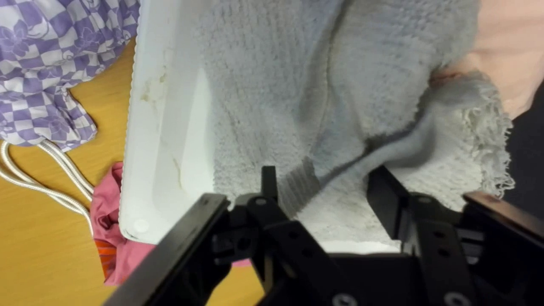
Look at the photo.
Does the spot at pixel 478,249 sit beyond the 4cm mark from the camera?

yes

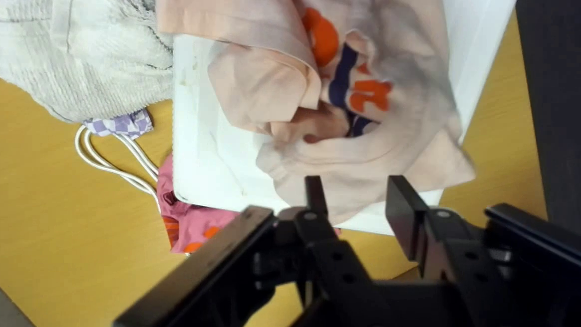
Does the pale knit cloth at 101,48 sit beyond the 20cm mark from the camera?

yes

